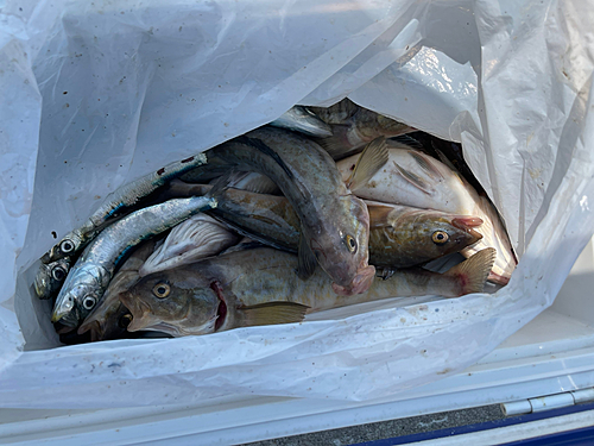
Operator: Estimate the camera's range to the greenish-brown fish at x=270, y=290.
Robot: About 533 mm.
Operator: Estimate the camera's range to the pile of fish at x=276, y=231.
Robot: About 542 mm.
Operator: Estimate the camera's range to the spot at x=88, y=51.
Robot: About 422 mm.
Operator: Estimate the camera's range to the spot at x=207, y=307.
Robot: About 517 mm.
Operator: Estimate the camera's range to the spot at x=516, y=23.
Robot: About 440 mm.
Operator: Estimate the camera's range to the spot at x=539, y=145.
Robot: About 459 mm.
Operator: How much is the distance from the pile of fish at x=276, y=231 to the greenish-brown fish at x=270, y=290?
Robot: Somewhere around 55 mm.
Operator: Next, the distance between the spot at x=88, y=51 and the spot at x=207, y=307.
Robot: Best guess: 230 mm.
